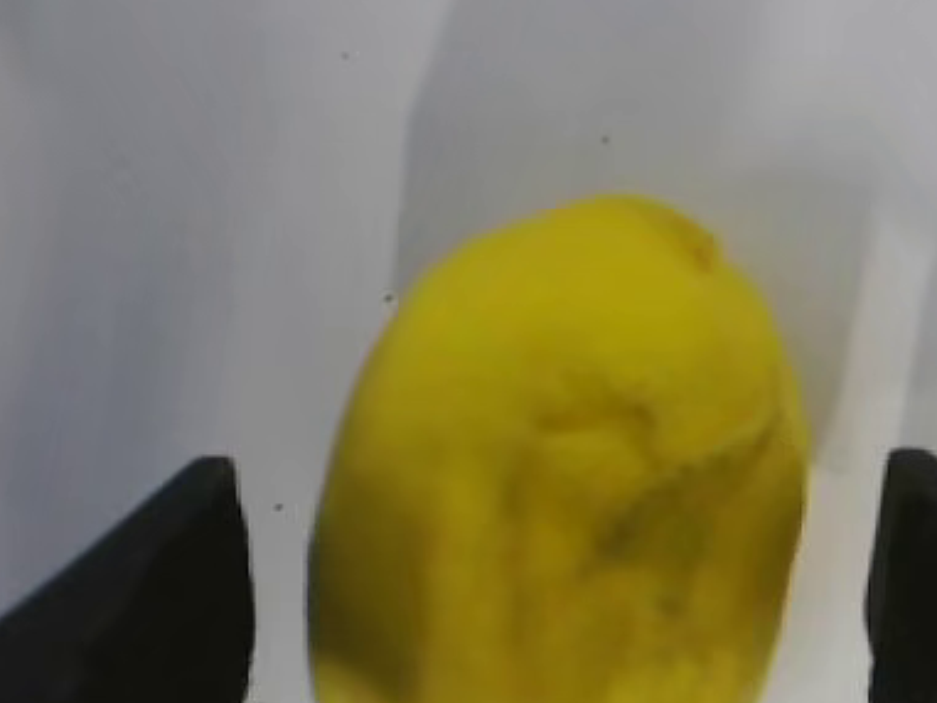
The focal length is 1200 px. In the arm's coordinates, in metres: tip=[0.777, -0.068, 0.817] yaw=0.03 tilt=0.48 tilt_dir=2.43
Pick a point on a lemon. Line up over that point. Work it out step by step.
Lemon: at (557, 524)
Going straight down, the gripper lands at: (550, 535)
Error right in the picture ≈ 0.003 m
Error up in the picture ≈ 0.004 m
Picture right, in the arm's axes = (cos(yaw), sin(yaw)) = (cos(0.03), sin(0.03)) = (1.000, 0.030)
Picture up, in the arm's axes = (-sin(yaw), cos(yaw)) = (-0.030, 1.000)
Move = error right × picture right + error up × picture up = 0.003 × (1.000, 0.030) + 0.004 × (-0.030, 1.000) = (0.003, 0.004) m
New position = tip + move = (0.777, -0.068) + (0.003, 0.004) = (0.780, -0.064) m
Length of the move = √(0.003² + 0.004²) = 0.005 m
Lined up to begin with (within 0.02 m)? 0.005 < 0.02, so yes
